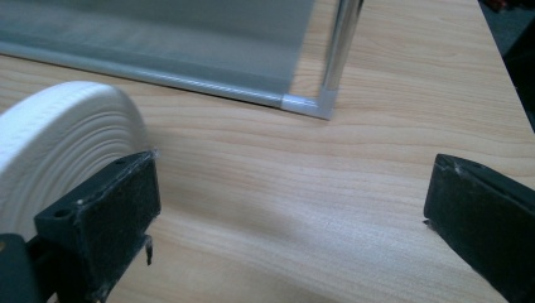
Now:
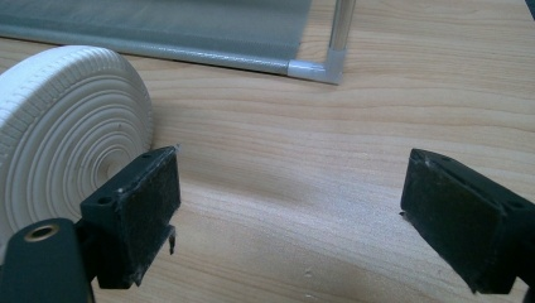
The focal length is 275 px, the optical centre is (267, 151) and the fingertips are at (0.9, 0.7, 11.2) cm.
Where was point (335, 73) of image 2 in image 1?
[326, 109]
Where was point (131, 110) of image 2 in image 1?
[128, 143]
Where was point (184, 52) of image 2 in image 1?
[180, 80]
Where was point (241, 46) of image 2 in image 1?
[236, 76]
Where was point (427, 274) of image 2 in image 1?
out of view
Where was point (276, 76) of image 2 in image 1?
[269, 108]
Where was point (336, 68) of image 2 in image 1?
[328, 105]
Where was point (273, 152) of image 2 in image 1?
[265, 186]
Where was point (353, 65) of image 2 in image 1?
[343, 100]
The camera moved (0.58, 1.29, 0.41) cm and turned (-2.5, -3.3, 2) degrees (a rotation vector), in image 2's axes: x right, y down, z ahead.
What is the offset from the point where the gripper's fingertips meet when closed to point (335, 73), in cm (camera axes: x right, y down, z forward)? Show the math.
Same point in image 1: (326, 109)
Lens distortion: small
With the camera's turn undone = (326, 109) rotated by (2.5, 3.3, -2) degrees = (342, 94)
Parallax in y = 94 - 73 = 21 px
Pixels from centre = 94 - 151 = -57 px
Depth = (focal length * move down - pixels from centre * move ahead) / parallax = (275 * 1.29 - (-57) * 0.41) / 21 = (354.75 - (-23.37)) / 21 = 378.12 / 21 = 18.0 cm
Right of the camera = (x - centre x) * depth / focal length = (335 - 267) * 18.0 / 275 = 4.5 cm
Down from the camera = (y - centre y) * depth / focal length = (73 - 151) * 18.0 / 275 = -5.1 cm
Offset = (right, down, depth) - fingertips = (4.5, -5.1, 18.0) - (0.9, 0.7, 11.2) = (3.6, -5.8, 6.8) cm
Is that point where the fingertips would close? no
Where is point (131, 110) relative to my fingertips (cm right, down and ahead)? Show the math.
Same point in image 1: (128, 143)
Lens distortion: small
With the camera's turn undone = (128, 143) rotated by (2.5, 3.3, -2) degrees = (147, 136)
Parallax in y = 136 - 110 = 26 px
Pixels from centre = 136 - 151 = -15 px
Depth = (focal length * move down - pixels from centre * move ahead) / parallax = (275 * 1.29 - (-15) * 0.41) / 26 = (354.75 - (-6.15)) / 26 = 360.9 / 26 = 13.9 cm
Right of the camera = (x - centre x) * depth / focal length = (131 - 267) * 13.9 / 275 = -6.9 cm
Down from the camera = (y - centre y) * depth / focal length = (110 - 151) * 13.9 / 275 = -2.1 cm
Offset = (right, down, depth) - fingertips = (-6.9, -2.1, 13.9) - (0.9, 0.7, 11.2) = (-7.8, -2.8, 2.7) cm
Is that point where the fingertips would close? no
